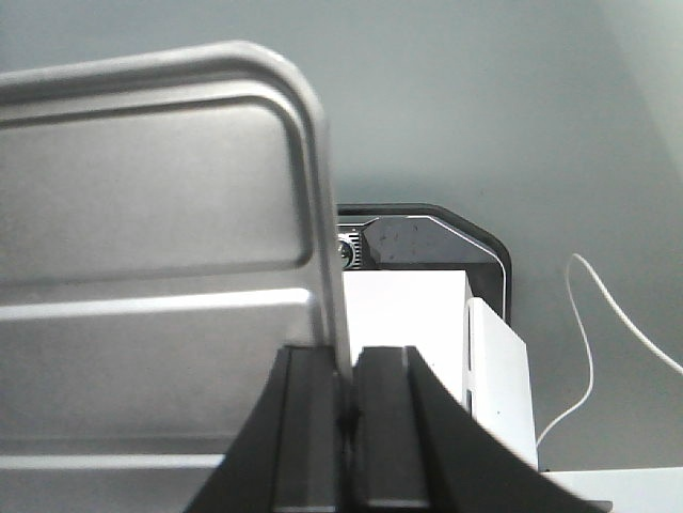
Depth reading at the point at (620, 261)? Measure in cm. 99.9 centimeters.
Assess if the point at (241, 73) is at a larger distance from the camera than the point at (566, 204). No.
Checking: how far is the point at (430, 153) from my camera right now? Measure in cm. 96.5 centimeters.
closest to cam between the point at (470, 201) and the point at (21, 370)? The point at (21, 370).
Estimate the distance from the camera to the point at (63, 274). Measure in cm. 12.9 centimeters.
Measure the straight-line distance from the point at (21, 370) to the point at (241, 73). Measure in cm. 10.0 centimeters.
